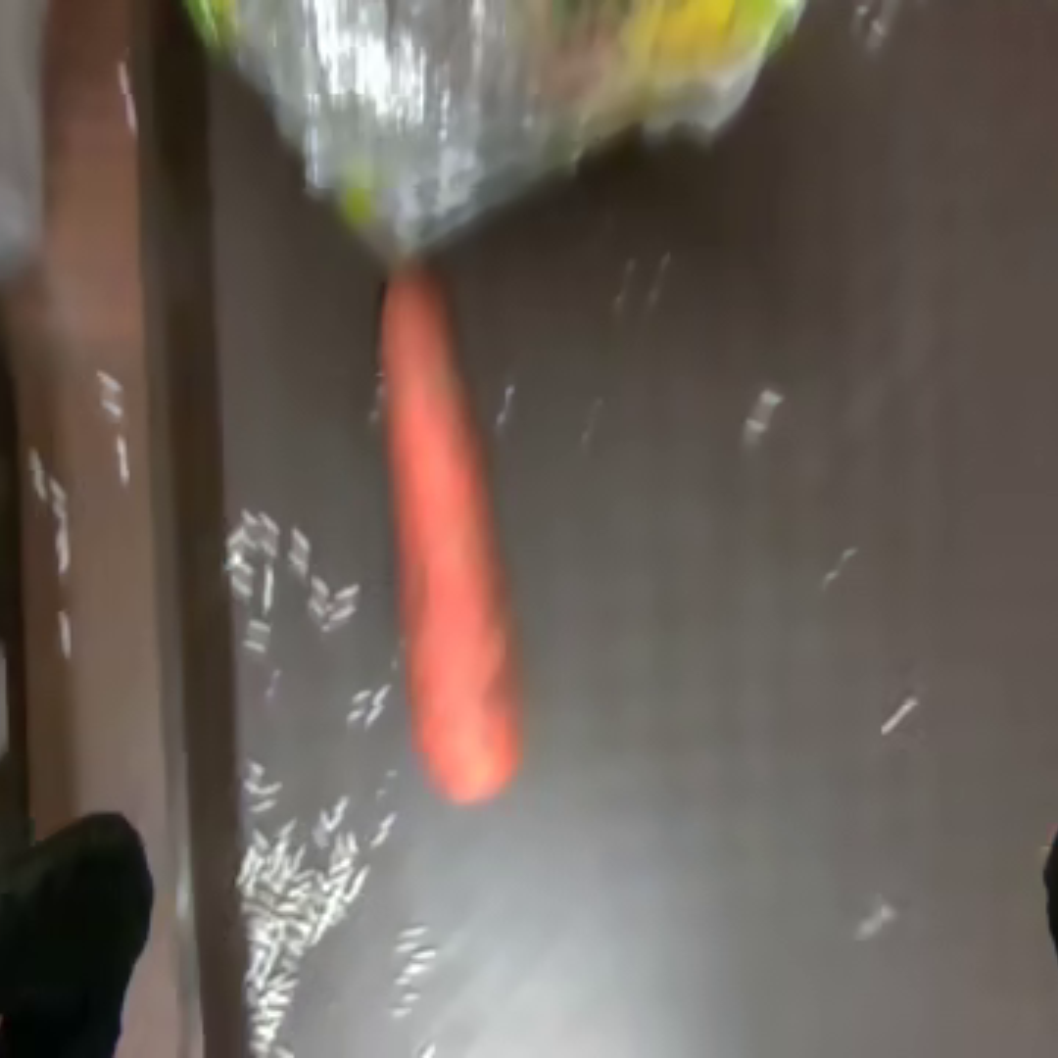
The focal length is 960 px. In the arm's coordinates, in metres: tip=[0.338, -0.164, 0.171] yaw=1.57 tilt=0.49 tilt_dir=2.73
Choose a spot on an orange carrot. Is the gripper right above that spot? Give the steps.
Orange carrot: pixel (445, 559)
Spot straight below the gripper: (480, 655)
Gap right in the image ≈ -0.009 m
Gap up in the image ≈ 0.023 m
Image right, in the arm's axes = (cos(yaw), sin(yaw)) = (cos(1.57), sin(1.57)) = (0.001, 1.000)
Image up, in the arm's axes = (-sin(yaw), cos(yaw)) = (-1.000, 0.001)
Move = gap right * image right + gap up * image up = -0.009 * (0.001, 1.000) + 0.023 * (-1.000, 0.001) = (-0.023, -0.009) m
Target = tip + move = (0.338, -0.164) + (-0.023, -0.009) = (0.315, -0.173) m
Length of the move = sqrt((-0.023)^2 + (-0.009)^2) = 0.025 m
Lined up (within 0.02 m)? 0.025 >= 0.02, so no
